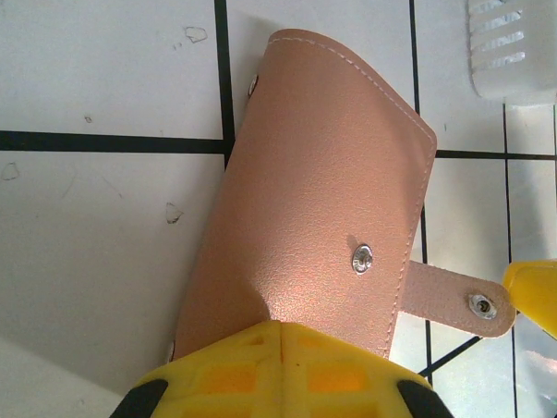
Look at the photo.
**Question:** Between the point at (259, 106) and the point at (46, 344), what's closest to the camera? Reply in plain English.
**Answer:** Between the point at (46, 344) and the point at (259, 106), the nearer to the camera turns out to be the point at (46, 344).

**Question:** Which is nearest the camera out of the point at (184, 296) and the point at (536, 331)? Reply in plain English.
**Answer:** Of the point at (184, 296) and the point at (536, 331), nearest the camera position is the point at (184, 296).

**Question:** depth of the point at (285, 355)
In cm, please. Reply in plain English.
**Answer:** Seen from the camera, the point at (285, 355) lies at a depth of 7.3 cm.

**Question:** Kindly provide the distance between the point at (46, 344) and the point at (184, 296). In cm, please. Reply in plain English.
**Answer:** As the crow flies, the point at (46, 344) to the point at (184, 296) is 3.2 cm.

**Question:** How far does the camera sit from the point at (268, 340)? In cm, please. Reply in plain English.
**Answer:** The depth of the point at (268, 340) is 7.9 cm.

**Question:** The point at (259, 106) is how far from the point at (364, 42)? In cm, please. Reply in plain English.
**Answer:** In the real scene, the point at (364, 42) and the point at (259, 106) are separated by 7.1 cm, point to point.

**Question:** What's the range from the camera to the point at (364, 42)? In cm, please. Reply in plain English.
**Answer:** The point at (364, 42) appears at a camera distance of 14.1 cm.

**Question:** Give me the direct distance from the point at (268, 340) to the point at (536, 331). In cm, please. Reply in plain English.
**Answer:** Straight-line distance, the point at (268, 340) to the point at (536, 331): 26.4 cm.

